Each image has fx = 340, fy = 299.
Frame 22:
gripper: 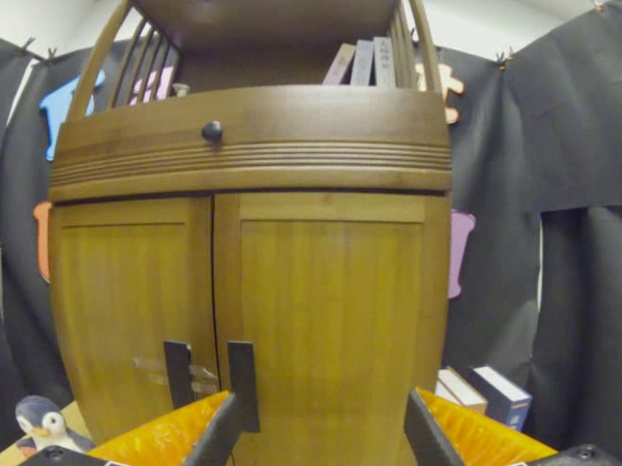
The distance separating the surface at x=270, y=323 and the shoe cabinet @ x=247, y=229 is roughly 0.13 metres.
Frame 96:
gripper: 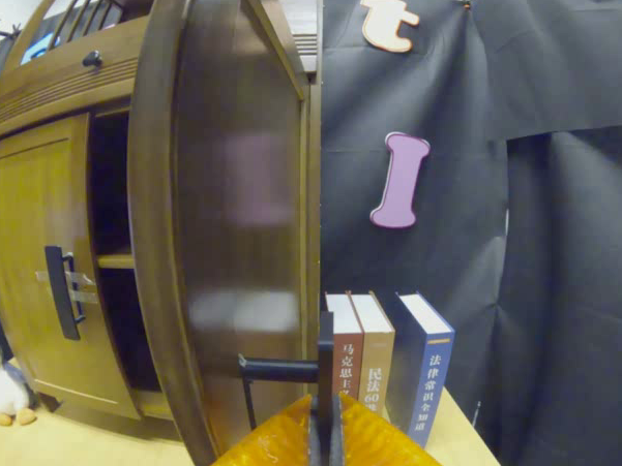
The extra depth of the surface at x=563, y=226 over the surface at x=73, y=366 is 0.24 metres.
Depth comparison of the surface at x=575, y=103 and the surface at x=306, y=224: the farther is the surface at x=575, y=103.
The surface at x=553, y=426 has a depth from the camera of 0.51 metres.
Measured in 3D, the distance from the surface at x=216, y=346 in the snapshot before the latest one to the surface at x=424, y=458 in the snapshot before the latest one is 0.34 metres.
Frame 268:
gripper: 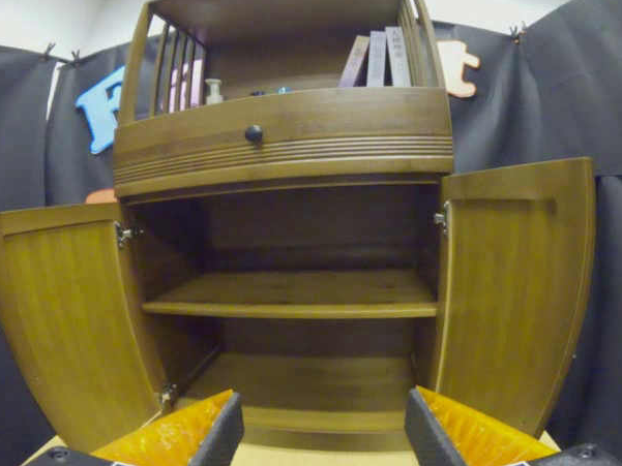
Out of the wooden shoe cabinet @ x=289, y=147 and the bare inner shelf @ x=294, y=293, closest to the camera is the wooden shoe cabinet.
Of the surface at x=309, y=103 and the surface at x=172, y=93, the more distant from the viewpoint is the surface at x=172, y=93.
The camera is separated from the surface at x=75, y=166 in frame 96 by 0.35 metres.
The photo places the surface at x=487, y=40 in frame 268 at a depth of 1.00 metres.
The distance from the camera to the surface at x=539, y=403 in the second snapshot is 0.59 metres.
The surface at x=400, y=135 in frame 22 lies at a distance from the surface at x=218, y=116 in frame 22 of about 0.23 metres.
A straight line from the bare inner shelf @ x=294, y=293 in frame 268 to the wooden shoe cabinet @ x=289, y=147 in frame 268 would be 0.31 metres long.
